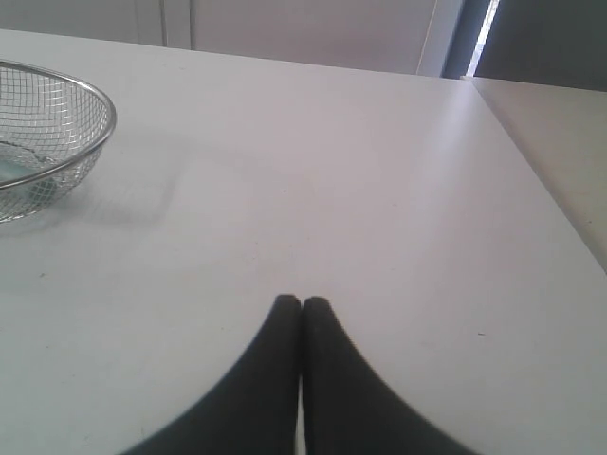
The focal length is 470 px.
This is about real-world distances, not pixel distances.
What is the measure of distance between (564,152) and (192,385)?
505mm

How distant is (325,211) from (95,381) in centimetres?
22.3

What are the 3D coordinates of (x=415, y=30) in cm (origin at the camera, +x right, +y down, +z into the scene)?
(20.2, -31.3, 83.6)

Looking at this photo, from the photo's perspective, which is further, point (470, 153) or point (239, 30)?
point (239, 30)

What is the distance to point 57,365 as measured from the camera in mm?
272

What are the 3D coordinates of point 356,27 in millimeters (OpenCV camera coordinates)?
(96, -317, 834)

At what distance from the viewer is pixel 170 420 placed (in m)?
0.252

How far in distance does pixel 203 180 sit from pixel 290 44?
0.502 m

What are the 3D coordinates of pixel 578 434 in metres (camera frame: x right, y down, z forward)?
(0.154, 0.127, 0.263)

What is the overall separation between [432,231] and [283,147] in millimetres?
185

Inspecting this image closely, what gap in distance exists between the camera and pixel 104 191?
0.411 metres

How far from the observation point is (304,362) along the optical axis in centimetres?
10.5

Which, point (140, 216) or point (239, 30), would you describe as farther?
point (239, 30)

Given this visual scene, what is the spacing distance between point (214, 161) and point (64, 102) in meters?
0.145

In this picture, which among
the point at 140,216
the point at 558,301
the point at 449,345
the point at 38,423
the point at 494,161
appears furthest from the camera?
the point at 494,161

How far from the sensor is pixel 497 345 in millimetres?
310

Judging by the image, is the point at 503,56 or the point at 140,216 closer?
the point at 140,216

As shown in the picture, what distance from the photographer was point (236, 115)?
0.552m

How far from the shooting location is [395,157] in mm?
501

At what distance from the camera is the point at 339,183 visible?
17.79 inches

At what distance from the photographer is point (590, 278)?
37.1cm

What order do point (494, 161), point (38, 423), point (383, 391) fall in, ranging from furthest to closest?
point (494, 161) > point (38, 423) > point (383, 391)

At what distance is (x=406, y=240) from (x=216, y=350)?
0.598 feet
